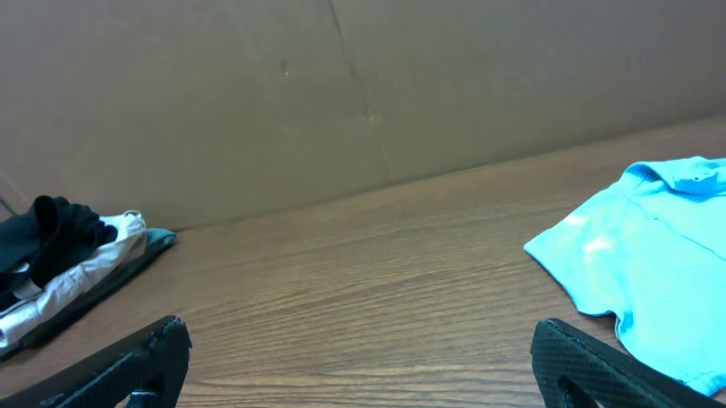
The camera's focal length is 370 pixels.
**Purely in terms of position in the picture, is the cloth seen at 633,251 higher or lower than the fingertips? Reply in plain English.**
The cloth seen at 633,251 is higher in the picture.

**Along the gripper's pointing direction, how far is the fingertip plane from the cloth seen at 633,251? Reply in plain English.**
Projected onto the approach axis, the distance from the fingertips to the cloth seen at 633,251 comes to 21.8 centimeters.

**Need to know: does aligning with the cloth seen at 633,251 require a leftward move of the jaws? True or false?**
False.

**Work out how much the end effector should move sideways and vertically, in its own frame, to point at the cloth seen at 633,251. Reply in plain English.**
The alignment correction needed for the cloth seen at 633,251 in the gripper's frame is 25.2 centimeters to the right and 11.0 centimeters down.

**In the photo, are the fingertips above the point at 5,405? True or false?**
True.

